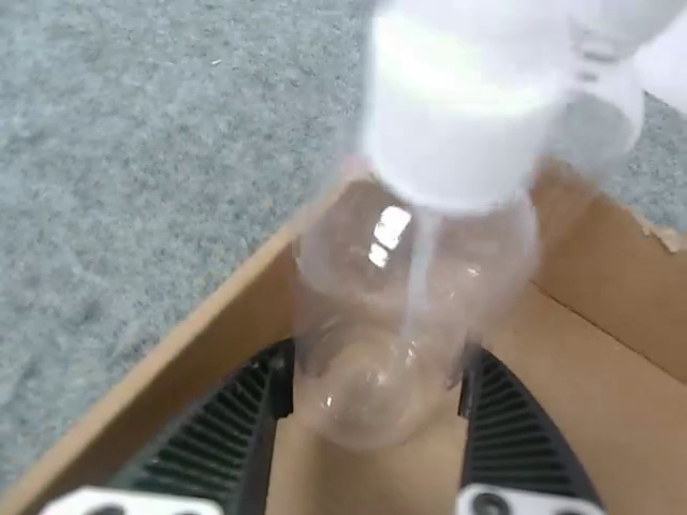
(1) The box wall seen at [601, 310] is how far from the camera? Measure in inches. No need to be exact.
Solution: Approx. 7 in.
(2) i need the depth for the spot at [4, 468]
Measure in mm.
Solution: Approx. 138 mm.
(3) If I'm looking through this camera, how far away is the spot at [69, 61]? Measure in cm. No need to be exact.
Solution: Approx. 22 cm.
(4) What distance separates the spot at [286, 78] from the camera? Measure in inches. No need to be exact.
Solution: Approx. 9 in.
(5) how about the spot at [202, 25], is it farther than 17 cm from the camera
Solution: Yep.
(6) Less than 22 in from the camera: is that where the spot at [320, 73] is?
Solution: Yep.
